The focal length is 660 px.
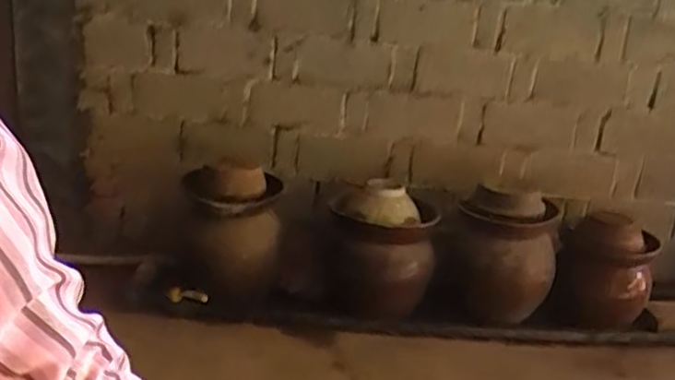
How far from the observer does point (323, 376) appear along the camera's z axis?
1529mm

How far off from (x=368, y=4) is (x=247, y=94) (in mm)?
439

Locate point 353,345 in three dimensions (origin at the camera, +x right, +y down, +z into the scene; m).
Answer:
(0.038, 0.365, 1.562)

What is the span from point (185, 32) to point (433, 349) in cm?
113.7

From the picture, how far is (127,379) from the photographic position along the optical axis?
36.8cm

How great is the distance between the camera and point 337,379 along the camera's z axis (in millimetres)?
1479

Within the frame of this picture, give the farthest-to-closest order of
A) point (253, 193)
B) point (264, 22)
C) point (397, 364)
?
point (264, 22), point (253, 193), point (397, 364)

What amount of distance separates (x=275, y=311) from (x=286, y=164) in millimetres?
442

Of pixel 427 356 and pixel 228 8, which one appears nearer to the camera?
pixel 427 356

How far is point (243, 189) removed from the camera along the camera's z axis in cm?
167.3

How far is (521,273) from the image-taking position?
5.204 ft

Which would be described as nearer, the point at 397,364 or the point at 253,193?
the point at 397,364

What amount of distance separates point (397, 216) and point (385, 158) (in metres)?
0.323

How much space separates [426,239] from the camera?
5.264 feet

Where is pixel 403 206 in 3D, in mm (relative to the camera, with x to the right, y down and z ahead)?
(164, 40, 1657)

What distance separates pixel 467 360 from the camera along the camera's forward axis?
150.7cm

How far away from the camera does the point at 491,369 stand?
1473mm

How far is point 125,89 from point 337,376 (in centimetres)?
108.6

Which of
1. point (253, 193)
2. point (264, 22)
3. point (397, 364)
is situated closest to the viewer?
point (397, 364)

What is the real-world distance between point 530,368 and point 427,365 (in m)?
0.245

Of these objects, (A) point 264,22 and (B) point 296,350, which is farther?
(A) point 264,22

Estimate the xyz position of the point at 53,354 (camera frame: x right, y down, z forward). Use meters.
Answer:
(-0.130, 0.075, 0.304)

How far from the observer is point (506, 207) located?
1523 millimetres
